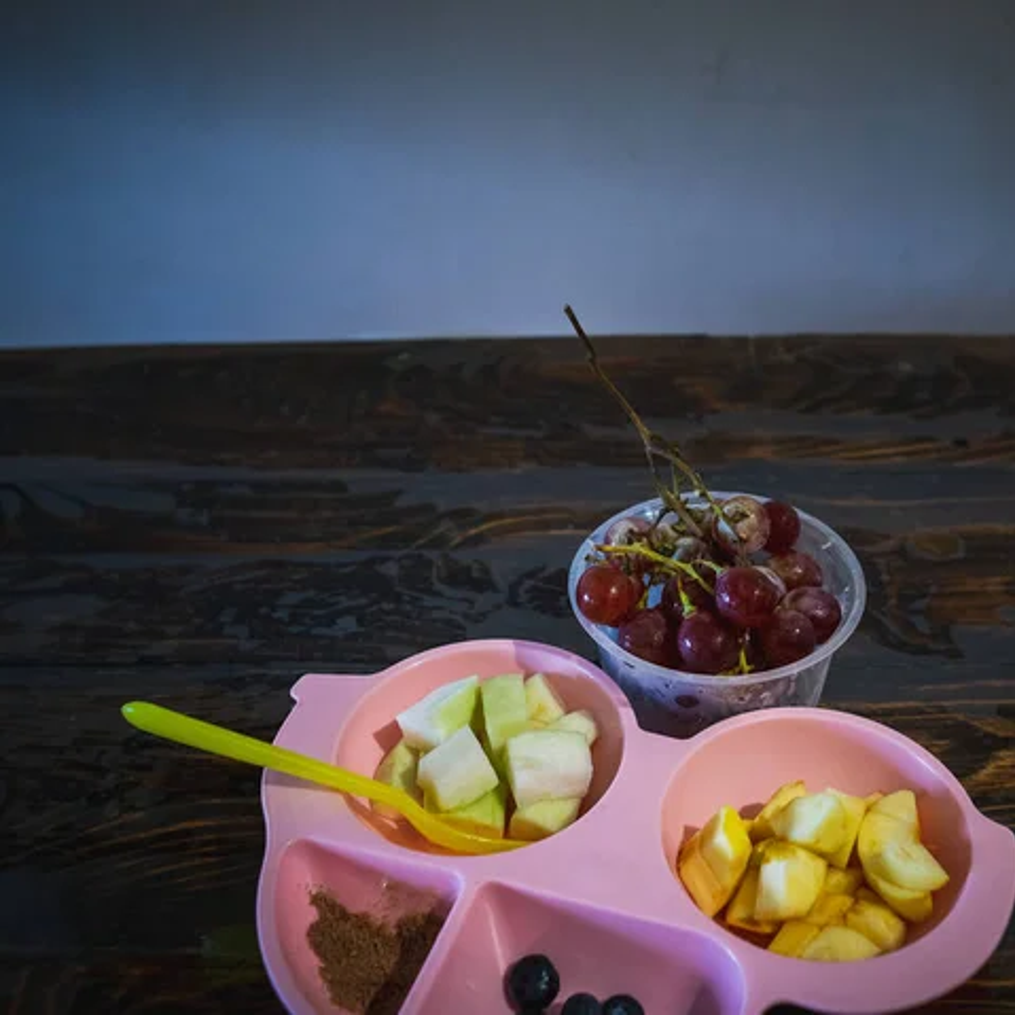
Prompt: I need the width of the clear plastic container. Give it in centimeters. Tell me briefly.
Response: The estimated width of the clear plastic container is 8.7 centimetres.

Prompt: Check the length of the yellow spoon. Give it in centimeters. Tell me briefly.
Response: At full length, the yellow spoon measures close to 12.4 centimetres.

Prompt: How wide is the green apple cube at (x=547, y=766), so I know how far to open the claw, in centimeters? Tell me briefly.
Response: In reality, the green apple cube at (x=547, y=766) is 2.6 centimetres wide.

